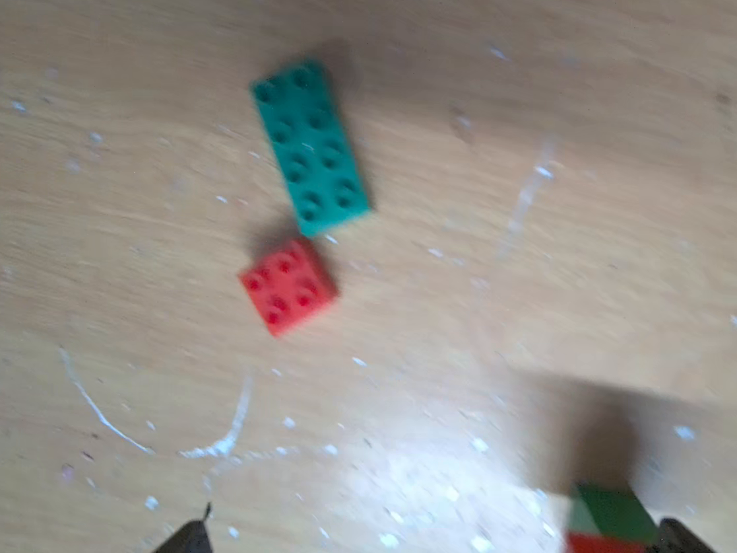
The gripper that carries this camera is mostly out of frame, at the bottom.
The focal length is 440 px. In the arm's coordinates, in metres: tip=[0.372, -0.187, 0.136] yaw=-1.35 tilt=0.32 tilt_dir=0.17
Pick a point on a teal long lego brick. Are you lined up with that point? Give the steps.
Teal long lego brick: at (294, 96)
Spot straight below the gripper: (413, 354)
Error right in the picture ~ -0.051 m
Error up in the picture ~ 0.112 m
Picture right, in the arm's axes = (cos(yaw), sin(yaw)) = (cos(-1.35), sin(-1.35)) = (0.219, -0.976)
Picture up, in the arm's axes = (-sin(yaw), cos(yaw)) = (0.976, 0.219)
Move = error right * picture right + error up * picture up = -0.051 * (0.219, -0.976) + 0.112 * (0.976, 0.219) = (0.098, 0.074) m
Goal = tip + move = (0.372, -0.187) + (0.098, 0.074) = (0.470, -0.113) m
Distance to move = sqrt(0.098**2 + 0.074**2) = 0.123 m
Lined up (within 0.02 m)? 0.123 >= 0.02, so no
